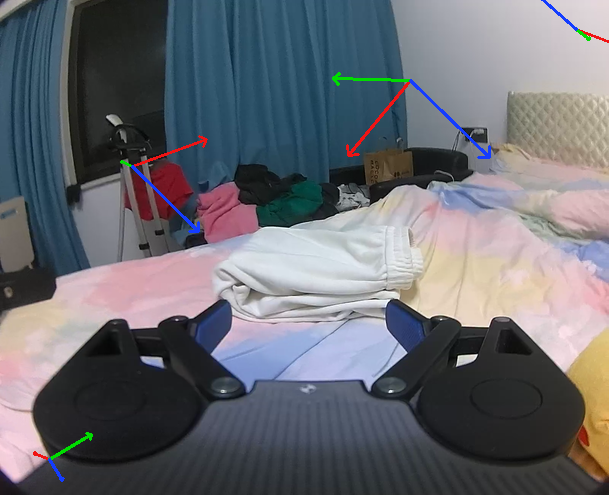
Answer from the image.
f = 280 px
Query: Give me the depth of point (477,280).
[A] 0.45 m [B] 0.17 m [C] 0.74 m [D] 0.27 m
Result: [A] 0.45 m
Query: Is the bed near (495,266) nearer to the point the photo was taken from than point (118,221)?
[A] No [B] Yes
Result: [B] Yes
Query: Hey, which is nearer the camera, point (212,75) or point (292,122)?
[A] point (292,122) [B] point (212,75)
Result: [B] point (212,75)
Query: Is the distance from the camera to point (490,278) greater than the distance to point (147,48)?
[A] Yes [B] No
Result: [B] No
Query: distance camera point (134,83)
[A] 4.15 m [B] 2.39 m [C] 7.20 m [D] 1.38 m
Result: [D] 1.38 m
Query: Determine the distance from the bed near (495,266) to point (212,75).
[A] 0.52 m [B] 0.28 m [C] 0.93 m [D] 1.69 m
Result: [D] 1.69 m
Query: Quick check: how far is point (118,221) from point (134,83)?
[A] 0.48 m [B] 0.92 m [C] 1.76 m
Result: [B] 0.92 m
